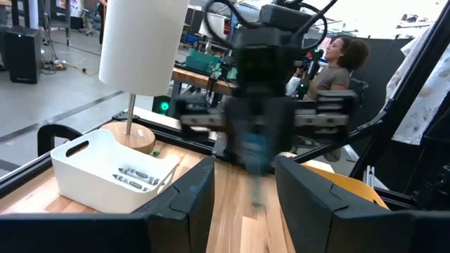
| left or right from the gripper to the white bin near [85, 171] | Left |
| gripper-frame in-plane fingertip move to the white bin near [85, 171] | Left by 24.0 cm, down by 13.5 cm |
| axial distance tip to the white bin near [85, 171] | 22.4 cm |
